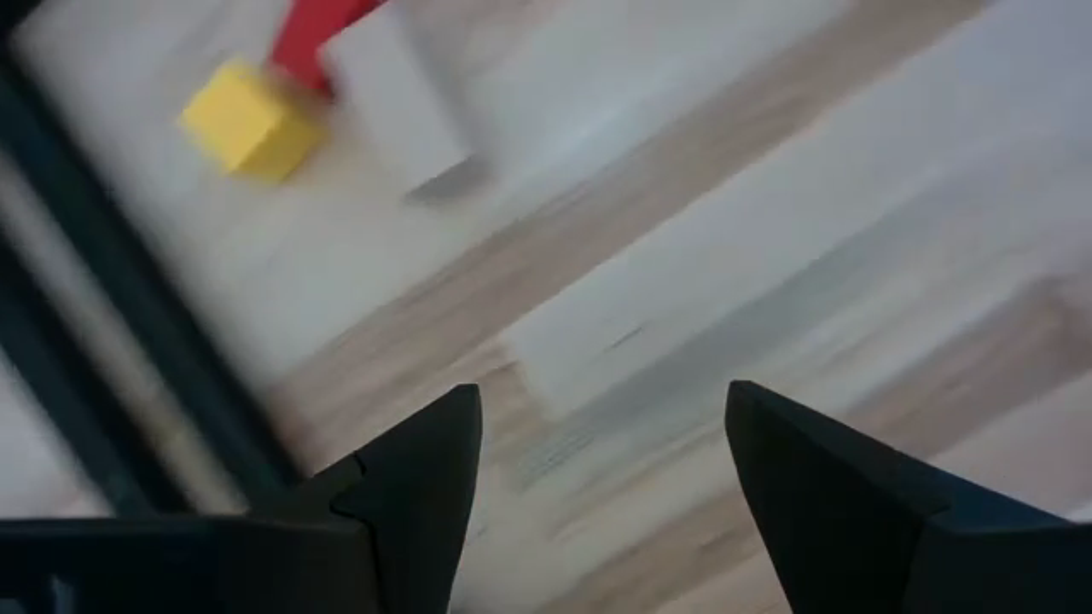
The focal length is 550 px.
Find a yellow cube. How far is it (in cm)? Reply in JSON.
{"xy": [251, 128], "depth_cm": 20.0}
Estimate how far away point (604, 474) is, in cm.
22.6
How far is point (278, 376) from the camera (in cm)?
23.9
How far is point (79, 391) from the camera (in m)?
0.234
